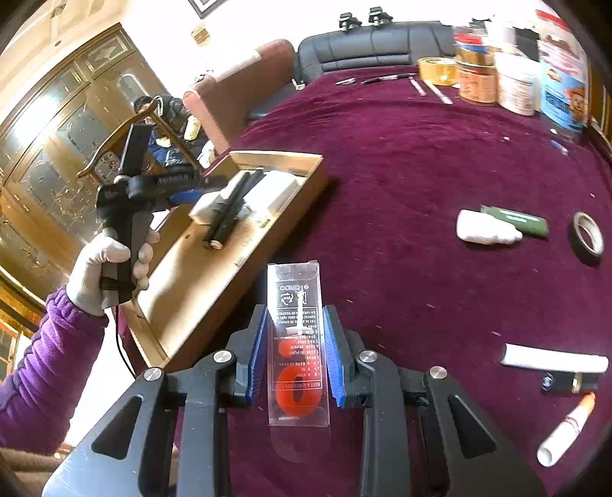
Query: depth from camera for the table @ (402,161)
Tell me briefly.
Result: Estimated at 10.1 inches.
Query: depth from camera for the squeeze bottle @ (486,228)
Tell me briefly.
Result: Estimated at 5.8 inches.
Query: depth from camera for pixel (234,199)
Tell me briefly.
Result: Estimated at 12.3 inches.
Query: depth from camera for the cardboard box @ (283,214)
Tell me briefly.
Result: Estimated at 9.2 inches.
